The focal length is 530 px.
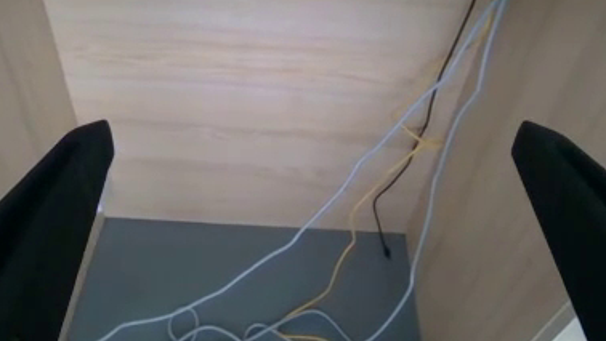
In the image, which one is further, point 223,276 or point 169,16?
point 223,276

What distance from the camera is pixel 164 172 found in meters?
1.146

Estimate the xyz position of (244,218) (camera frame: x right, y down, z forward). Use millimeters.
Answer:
(-137, 115, 1261)

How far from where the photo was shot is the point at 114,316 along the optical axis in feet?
3.622

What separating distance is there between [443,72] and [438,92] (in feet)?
0.145

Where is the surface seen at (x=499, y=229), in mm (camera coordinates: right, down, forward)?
(293, 90, 824)

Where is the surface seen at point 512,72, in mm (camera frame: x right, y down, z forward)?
(306, -143, 806)

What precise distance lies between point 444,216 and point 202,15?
58.0cm

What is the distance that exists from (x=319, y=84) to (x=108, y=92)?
391mm

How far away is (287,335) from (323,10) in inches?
25.47

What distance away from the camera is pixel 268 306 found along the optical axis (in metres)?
1.147

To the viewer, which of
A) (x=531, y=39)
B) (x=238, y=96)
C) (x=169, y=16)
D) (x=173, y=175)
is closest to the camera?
(x=531, y=39)

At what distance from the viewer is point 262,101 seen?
100.8 cm

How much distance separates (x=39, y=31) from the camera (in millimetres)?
843

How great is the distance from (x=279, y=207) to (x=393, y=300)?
1.049 ft

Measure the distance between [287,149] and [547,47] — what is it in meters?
0.531

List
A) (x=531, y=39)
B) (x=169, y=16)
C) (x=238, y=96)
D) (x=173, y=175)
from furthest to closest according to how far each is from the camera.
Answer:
(x=173, y=175) → (x=238, y=96) → (x=169, y=16) → (x=531, y=39)

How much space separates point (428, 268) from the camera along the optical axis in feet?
3.673

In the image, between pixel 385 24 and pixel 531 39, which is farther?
pixel 385 24

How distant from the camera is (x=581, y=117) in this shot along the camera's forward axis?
2.108 feet

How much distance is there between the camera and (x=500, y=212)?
821 millimetres

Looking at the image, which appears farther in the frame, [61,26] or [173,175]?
[173,175]

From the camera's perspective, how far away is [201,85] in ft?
3.204
